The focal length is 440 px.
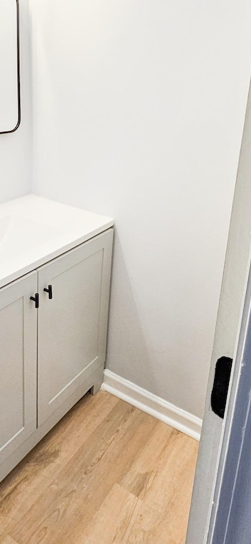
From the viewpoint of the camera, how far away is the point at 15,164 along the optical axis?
6.08 feet

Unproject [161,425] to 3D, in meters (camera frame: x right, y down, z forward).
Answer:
(0.14, 0.62, 2.01)

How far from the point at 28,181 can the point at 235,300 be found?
1.61m

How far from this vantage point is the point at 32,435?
1.74m

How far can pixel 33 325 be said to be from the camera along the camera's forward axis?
154cm

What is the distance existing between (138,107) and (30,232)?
0.65m

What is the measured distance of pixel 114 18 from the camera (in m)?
1.47

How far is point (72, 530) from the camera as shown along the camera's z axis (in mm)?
1586

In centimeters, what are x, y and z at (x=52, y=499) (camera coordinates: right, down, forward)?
(-26, 76, 167)

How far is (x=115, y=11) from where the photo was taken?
1459 millimetres

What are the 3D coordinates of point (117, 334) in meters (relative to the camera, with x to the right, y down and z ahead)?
(-0.04, 0.26, 2.03)

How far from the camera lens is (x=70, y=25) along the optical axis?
1566mm

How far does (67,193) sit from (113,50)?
0.63 meters

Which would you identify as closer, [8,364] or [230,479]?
[230,479]

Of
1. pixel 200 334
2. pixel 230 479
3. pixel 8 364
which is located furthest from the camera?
pixel 200 334

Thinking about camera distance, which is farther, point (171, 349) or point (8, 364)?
point (171, 349)

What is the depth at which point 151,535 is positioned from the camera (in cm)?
161

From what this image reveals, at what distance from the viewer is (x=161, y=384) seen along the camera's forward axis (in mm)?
1984

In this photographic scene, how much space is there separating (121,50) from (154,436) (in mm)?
1531

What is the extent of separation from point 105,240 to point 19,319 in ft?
1.64

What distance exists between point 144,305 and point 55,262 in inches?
19.8

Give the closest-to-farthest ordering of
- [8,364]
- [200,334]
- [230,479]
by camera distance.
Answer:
1. [230,479]
2. [8,364]
3. [200,334]

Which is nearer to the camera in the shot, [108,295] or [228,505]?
[228,505]
